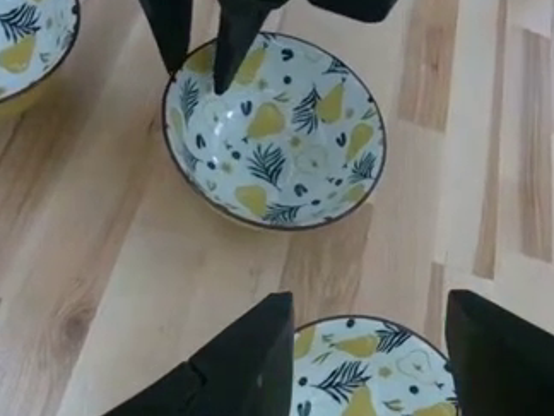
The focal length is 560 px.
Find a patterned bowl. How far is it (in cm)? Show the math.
Position in the image: (277, 142)
Endpoints: (274, 35), (274, 228)
Size in the image = 228 - 35 = 193 px
True size ~ 11.2 cm
Depth = focal length * true size / size in the image = 560 * 11.2 / 193 = 32.5 cm
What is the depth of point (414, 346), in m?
0.266
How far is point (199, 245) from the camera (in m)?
0.309
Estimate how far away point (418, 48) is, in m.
0.425
